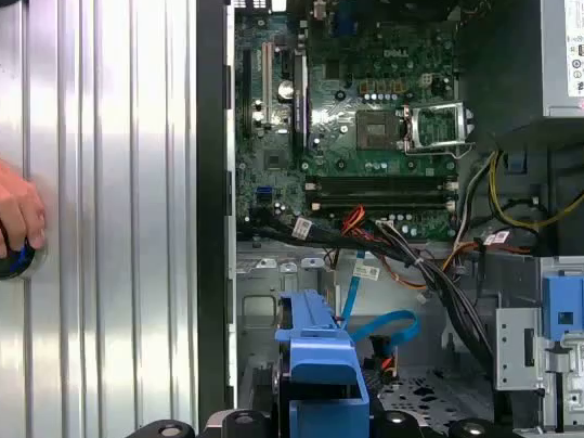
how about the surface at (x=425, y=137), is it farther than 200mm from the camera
Yep
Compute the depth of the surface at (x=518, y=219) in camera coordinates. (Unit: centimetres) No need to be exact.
It's 47cm away.
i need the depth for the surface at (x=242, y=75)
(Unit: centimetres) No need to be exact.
46cm.
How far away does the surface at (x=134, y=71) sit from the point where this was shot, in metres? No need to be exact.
Roughly 0.48m from the viewpoint.
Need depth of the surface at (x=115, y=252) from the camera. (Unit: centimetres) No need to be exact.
The depth is 47cm.
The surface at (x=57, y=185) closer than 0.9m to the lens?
Yep
